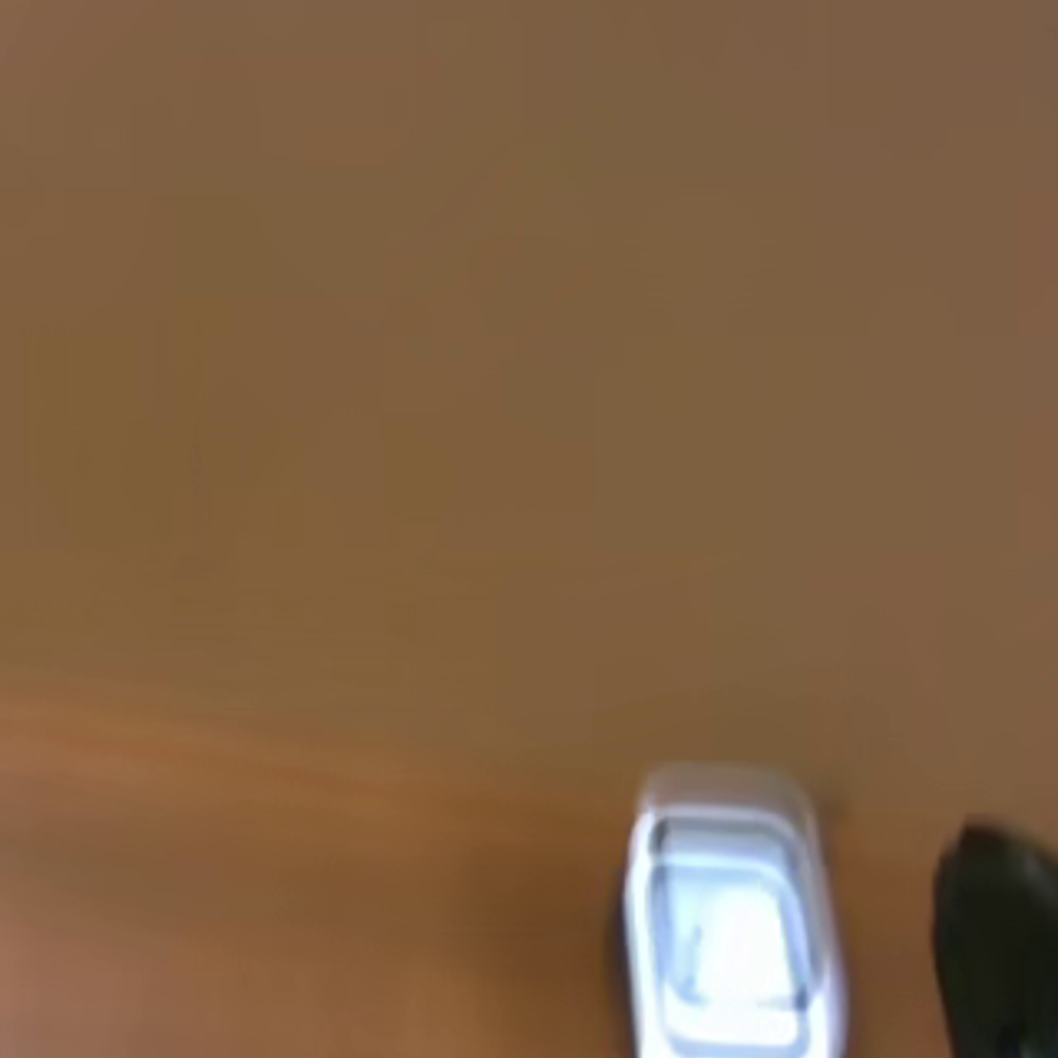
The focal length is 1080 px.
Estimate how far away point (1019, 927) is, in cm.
8.1
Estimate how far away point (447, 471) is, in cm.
52.5
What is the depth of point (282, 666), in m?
0.621
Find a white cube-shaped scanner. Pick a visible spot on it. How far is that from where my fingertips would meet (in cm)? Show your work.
Where the fingertips would meet: pixel (375, 890), depth ≈ 9.5 cm
White cube-shaped scanner: pixel (732, 940), depth ≈ 49.0 cm
Ahead = object depth - fingertip depth = 49.0 - 9.5 = 39.5 cm
Right of the fingertips ≈ 16.0 cm
Down from the fingertips ≈ 16.4 cm
Distance = sqrt(ahead^2 + right^2 + down^2) = sqrt(39.5^2 + 16.0^2 + 16.4^2) = 45.7 cm
